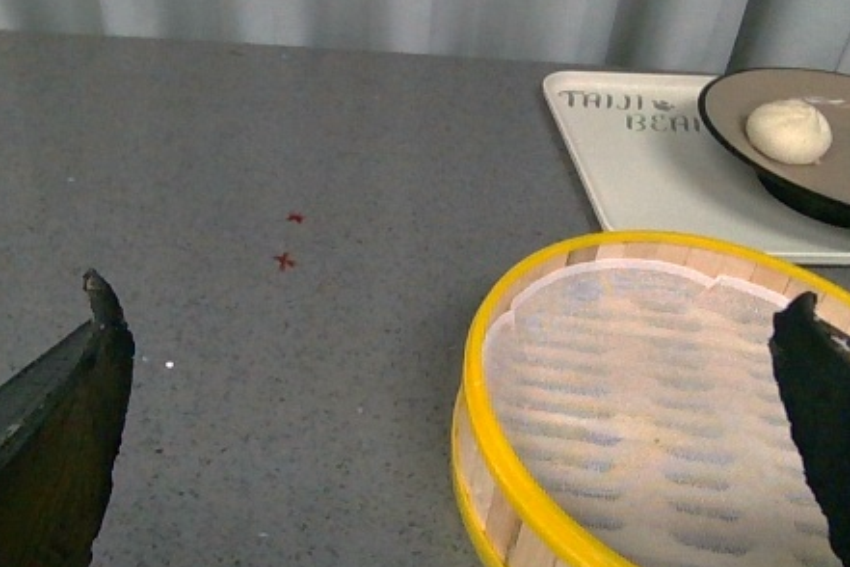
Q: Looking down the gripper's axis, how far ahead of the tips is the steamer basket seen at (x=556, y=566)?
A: It's 8.6 cm.
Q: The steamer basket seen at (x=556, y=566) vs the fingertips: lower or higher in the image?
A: The steamer basket seen at (x=556, y=566) is lower in the image.
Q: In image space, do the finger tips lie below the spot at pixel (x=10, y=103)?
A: Yes.
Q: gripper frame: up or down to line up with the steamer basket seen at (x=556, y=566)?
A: It's down in the gripper's frame.
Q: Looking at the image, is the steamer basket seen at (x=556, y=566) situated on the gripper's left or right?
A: Right!
